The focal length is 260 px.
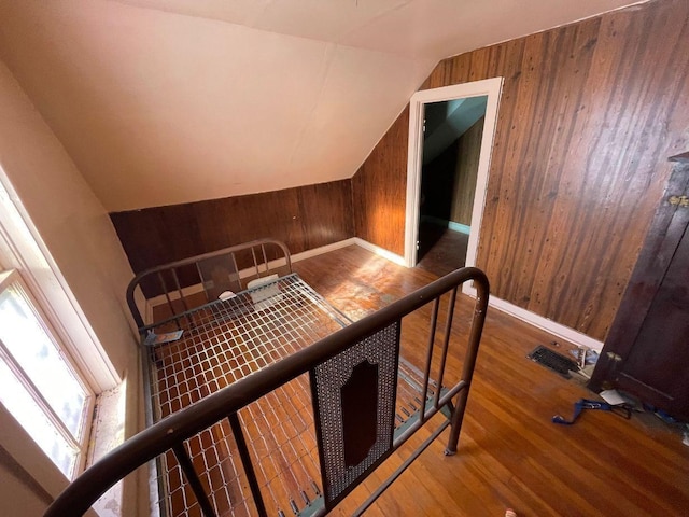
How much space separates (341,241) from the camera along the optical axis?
3.92 m

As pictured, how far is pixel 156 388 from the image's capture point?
1.29 meters

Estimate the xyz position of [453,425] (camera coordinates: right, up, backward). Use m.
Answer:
(0.53, -0.81, -1.26)

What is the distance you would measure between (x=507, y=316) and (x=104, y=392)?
2753mm

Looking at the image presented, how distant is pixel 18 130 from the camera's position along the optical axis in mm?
1120

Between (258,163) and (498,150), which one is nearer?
(498,150)

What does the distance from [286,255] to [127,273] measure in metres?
1.60

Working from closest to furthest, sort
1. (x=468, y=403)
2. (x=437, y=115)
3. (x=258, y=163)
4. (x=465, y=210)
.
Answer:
(x=468, y=403) → (x=258, y=163) → (x=437, y=115) → (x=465, y=210)

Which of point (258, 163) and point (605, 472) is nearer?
point (605, 472)

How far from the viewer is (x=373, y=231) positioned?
3.65 metres

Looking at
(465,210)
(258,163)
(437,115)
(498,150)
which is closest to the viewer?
(498,150)

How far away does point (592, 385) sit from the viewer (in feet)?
5.27

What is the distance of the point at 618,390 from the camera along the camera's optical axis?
5.12 ft

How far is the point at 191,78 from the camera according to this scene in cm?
149

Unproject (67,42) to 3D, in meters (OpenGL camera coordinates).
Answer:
(-1.22, 0.95, -1.15)

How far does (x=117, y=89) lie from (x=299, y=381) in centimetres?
196

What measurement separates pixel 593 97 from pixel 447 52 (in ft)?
3.47

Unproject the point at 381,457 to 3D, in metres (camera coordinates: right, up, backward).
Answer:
(0.14, -0.73, -0.96)

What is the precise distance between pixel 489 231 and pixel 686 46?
1.35m

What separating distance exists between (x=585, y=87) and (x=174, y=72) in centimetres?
238

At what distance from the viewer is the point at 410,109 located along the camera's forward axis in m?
2.57

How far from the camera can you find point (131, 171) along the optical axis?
2.00 meters

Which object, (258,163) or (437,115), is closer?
(258,163)
